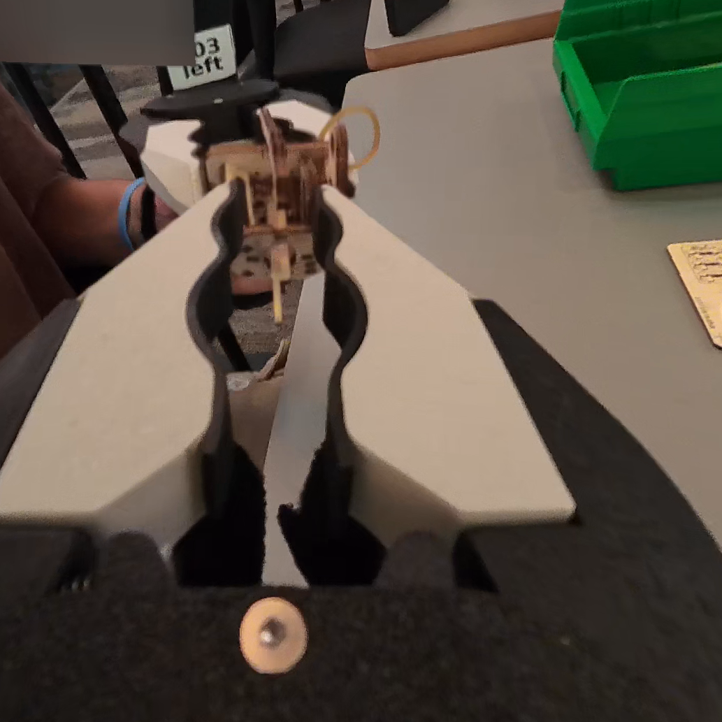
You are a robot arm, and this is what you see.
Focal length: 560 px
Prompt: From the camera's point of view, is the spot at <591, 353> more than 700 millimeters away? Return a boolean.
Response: false

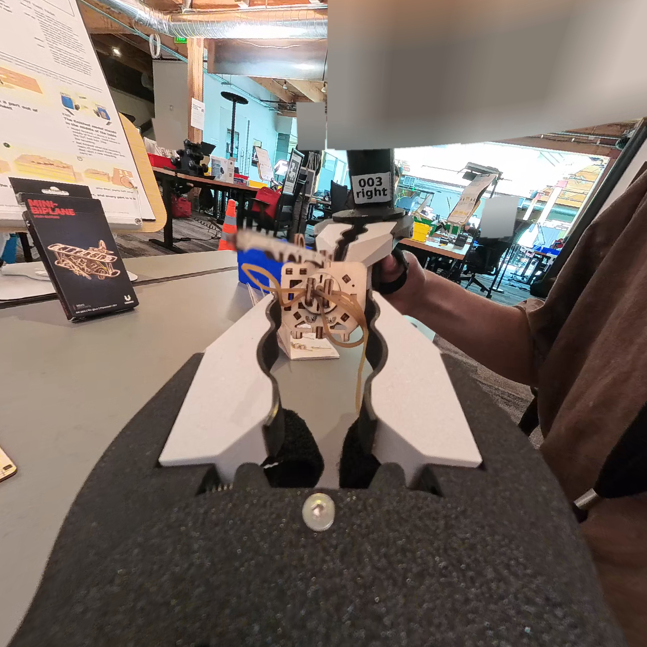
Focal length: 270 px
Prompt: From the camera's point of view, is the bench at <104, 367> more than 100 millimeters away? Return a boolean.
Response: true

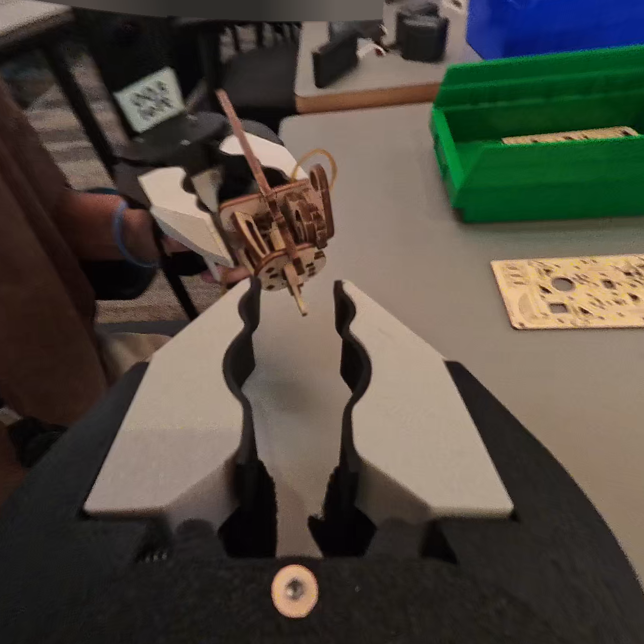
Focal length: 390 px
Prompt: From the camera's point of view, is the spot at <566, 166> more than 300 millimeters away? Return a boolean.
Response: true

